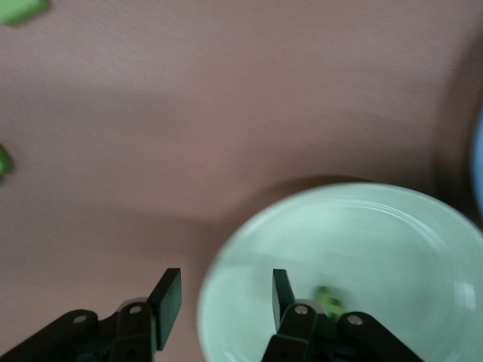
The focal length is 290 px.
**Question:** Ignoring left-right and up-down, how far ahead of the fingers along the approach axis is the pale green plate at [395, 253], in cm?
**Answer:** 3.9cm.

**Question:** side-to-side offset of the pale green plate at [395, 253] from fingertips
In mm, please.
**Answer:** 115mm right.

